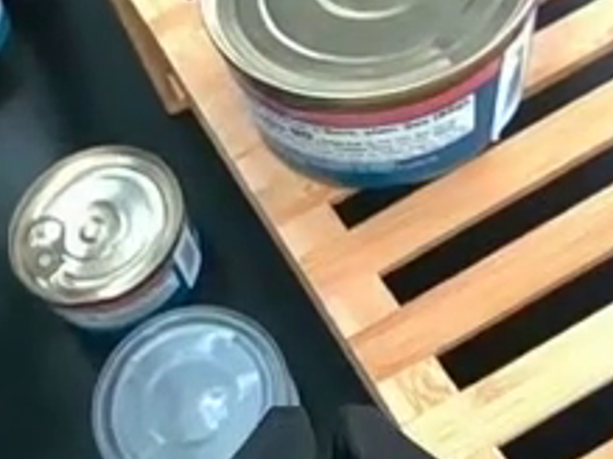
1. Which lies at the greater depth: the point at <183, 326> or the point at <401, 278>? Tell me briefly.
The point at <183, 326> is more distant.
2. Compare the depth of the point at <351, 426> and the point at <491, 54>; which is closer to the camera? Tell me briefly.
The nearer one is the point at <351, 426>.
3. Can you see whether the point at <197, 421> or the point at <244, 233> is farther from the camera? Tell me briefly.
The more distant is the point at <244, 233>.
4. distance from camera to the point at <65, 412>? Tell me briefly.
About 42.4 centimeters from the camera.
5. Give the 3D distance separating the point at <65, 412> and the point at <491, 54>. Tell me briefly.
About 28.8 centimeters apart.
